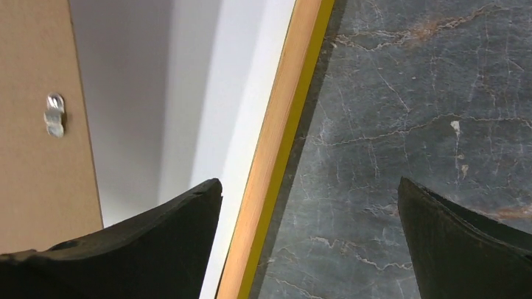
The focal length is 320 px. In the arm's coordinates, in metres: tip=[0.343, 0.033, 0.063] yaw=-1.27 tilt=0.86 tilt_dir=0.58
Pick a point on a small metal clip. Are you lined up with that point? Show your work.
Small metal clip: pixel (55, 112)
Spot straight below the gripper: (336, 169)
Offset right in the picture ~ -0.130 m
Offset up in the picture ~ 0.035 m
Picture right, in the arm's axes = (cos(yaw), sin(yaw)) = (cos(-1.27), sin(-1.27)) = (0.296, -0.955)
Picture up, in the arm's axes = (-sin(yaw), cos(yaw)) = (0.955, 0.296)
Move = offset right * picture right + offset up * picture up = -0.130 * (0.296, -0.955) + 0.035 * (0.955, 0.296) = (-0.005, 0.135) m
Goal = tip + move = (0.343, 0.033) + (-0.005, 0.135) = (0.338, 0.168) m
Distance to move = sqrt((-0.005)**2 + 0.135**2) = 0.135 m
Lined up (within 0.02 m)? 0.135 >= 0.02, so no
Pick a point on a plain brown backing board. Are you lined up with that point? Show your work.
Plain brown backing board: pixel (51, 213)
Spot straight below the gripper: (336, 169)
Offset right in the picture ~ -0.143 m
Offset up in the picture ~ -0.020 m
Picture right, in the arm's axes = (cos(yaw), sin(yaw)) = (cos(-1.27), sin(-1.27)) = (0.296, -0.955)
Picture up, in the arm's axes = (-sin(yaw), cos(yaw)) = (0.955, 0.296)
Move = offset right * picture right + offset up * picture up = -0.143 * (0.296, -0.955) + (-0.020) * (0.955, 0.296) = (-0.061, 0.131) m
Goal = tip + move = (0.343, 0.033) + (-0.061, 0.131) = (0.282, 0.164) m
Distance to move = sqrt((-0.061)**2 + 0.131**2) = 0.145 m
Lined up (within 0.02 m)? 0.145 >= 0.02, so no
